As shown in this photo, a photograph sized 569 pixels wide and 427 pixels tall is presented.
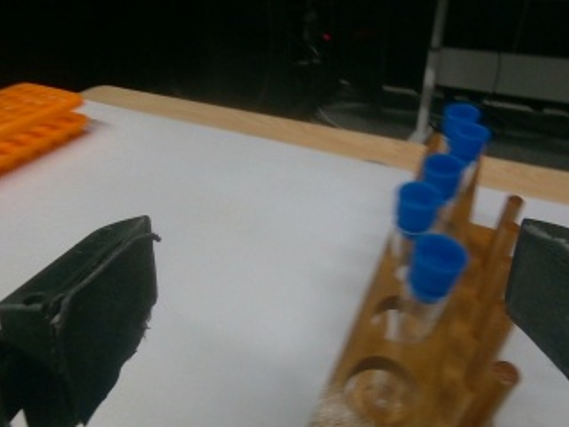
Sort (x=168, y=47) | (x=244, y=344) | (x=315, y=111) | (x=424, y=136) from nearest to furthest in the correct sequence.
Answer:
(x=244, y=344) → (x=168, y=47) → (x=424, y=136) → (x=315, y=111)

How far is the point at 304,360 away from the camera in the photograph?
9.08 inches

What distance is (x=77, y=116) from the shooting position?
0.488 meters

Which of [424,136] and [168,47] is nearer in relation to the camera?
[168,47]

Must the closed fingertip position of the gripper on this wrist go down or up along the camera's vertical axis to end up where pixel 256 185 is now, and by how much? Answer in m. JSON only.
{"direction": "up", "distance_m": 0.033}

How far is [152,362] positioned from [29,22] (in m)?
1.338

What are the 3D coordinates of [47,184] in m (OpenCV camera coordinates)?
(-0.250, -0.031, 0.409)

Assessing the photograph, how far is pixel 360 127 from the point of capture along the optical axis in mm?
1866

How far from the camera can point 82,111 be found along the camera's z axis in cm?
56.0

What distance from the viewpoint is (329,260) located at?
0.295 m

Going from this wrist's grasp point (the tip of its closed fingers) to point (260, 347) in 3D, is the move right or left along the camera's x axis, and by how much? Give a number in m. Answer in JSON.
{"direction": "left", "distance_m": 0.026}

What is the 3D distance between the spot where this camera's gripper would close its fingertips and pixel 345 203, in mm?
243

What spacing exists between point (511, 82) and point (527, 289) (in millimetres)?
1684

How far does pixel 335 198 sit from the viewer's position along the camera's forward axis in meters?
0.358

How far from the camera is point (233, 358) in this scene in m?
0.235

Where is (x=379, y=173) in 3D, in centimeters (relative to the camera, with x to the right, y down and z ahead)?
(9.6, -4.0, 38.7)

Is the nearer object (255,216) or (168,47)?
(255,216)

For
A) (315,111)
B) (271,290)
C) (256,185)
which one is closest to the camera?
(271,290)

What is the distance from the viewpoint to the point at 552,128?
1725 millimetres

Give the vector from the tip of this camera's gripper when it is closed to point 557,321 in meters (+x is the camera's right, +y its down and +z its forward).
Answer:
(0.042, 0.015, -0.038)

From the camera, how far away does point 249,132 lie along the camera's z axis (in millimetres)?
523

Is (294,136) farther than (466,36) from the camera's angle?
No

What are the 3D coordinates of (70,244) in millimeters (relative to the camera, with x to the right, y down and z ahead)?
(-181, 26, 328)

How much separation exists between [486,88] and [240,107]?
1002 millimetres

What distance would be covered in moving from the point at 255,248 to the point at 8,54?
1.235 m

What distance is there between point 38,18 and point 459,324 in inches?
57.19
